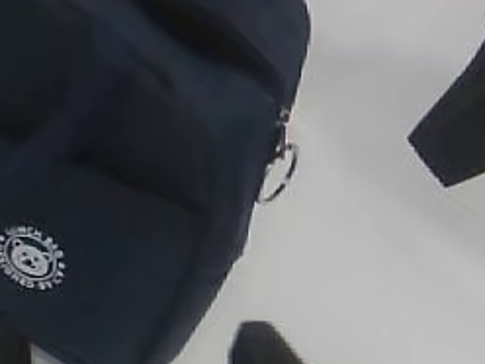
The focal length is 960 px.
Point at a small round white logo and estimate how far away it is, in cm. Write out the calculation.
Pixel: (32, 257)
Edge pixels: (10, 229), (50, 289)
Size in pixels = √((50 - 10)² + (289 - 229)²) = 72 px
Real size ≈ 3.2 cm
Distance from the camera = focal length × real size / size in pixels = 960 × 3.2 / 72 = 42.7 cm
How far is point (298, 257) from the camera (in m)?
0.526
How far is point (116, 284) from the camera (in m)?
0.383
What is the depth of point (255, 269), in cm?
51.6
